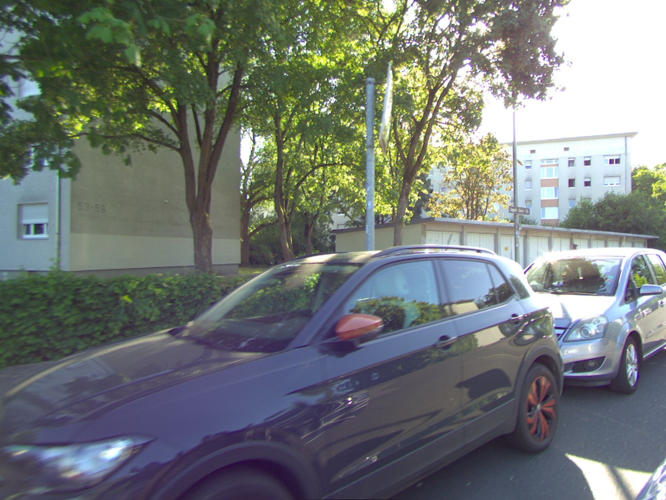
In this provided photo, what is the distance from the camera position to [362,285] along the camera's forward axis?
338cm

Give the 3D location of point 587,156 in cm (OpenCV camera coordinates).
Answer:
(3342, -1175, 5257)

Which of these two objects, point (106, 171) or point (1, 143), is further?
point (106, 171)

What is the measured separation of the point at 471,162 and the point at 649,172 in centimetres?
7262

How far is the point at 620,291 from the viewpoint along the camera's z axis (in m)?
4.65

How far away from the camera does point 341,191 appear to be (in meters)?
29.3

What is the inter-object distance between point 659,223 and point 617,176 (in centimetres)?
2141

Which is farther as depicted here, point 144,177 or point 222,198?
point 222,198

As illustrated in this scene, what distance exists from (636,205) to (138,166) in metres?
39.3

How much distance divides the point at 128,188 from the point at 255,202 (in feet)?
81.9

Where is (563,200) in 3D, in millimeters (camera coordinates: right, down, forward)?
(30681, -6342, 53458)

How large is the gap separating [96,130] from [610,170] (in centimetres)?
5968

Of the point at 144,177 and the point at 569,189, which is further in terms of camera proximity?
the point at 569,189

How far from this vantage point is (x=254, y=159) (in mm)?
30322

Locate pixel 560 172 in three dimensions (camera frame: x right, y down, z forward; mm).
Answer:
(30449, -9934, 53803)

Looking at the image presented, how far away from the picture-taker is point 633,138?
50.5 m

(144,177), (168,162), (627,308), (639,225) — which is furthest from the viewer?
(639,225)

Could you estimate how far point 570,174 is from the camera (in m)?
53.2

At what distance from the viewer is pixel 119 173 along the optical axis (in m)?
17.6

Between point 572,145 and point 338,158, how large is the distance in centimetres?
5015

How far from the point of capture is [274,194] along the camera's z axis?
17.4 m

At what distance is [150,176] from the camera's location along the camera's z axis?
19.1m

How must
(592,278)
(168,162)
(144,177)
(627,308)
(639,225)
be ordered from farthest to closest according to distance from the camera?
1. (639,225)
2. (168,162)
3. (144,177)
4. (592,278)
5. (627,308)
